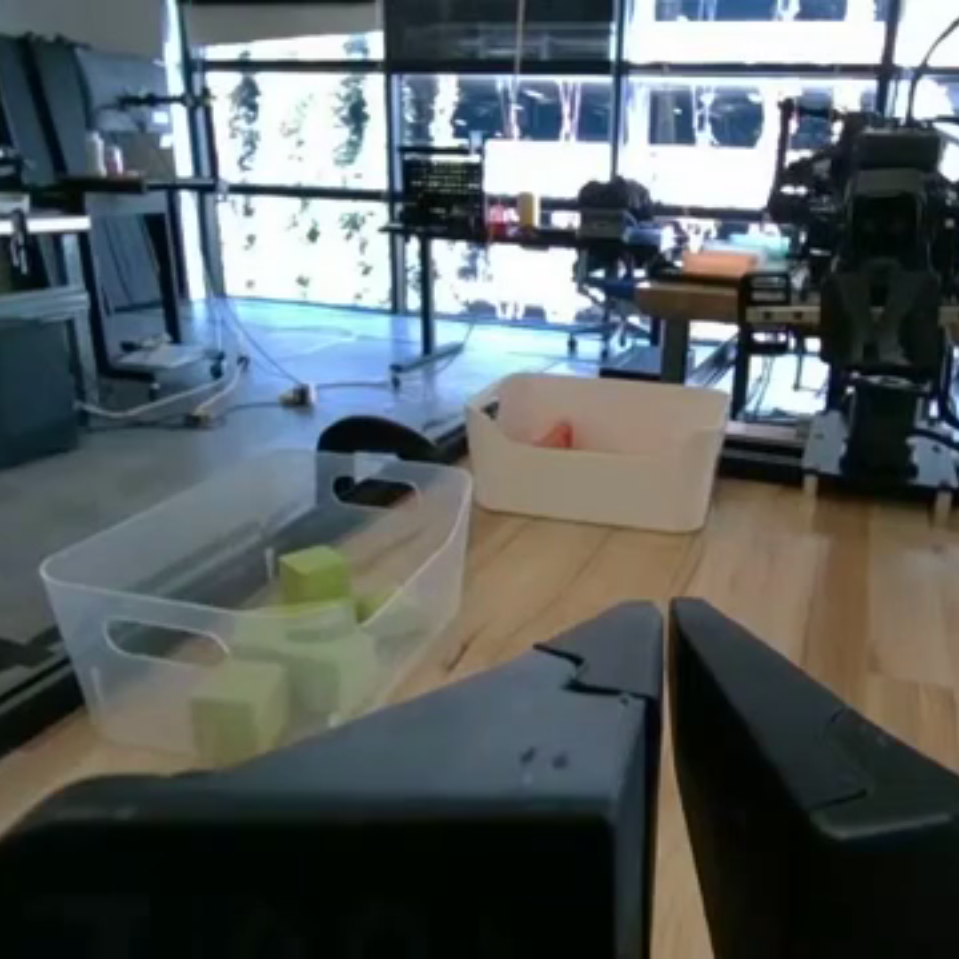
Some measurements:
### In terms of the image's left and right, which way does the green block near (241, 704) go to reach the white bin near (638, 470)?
right

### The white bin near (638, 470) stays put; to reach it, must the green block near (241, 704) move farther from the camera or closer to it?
farther

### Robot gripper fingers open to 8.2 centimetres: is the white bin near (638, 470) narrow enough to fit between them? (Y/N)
N

